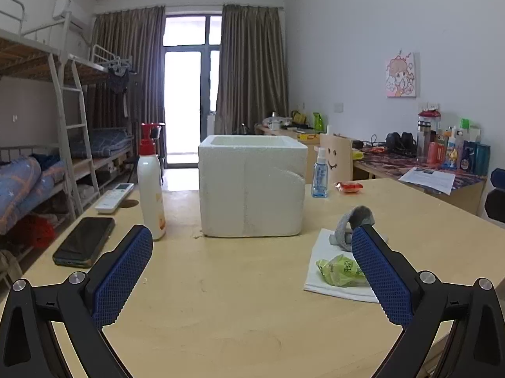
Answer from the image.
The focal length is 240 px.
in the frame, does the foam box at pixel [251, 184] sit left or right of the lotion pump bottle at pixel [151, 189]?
right
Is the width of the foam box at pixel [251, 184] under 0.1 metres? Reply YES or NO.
NO
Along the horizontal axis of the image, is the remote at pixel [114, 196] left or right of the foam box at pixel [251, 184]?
left
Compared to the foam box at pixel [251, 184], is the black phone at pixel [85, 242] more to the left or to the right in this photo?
left
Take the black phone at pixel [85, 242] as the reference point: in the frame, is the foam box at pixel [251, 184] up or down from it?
up
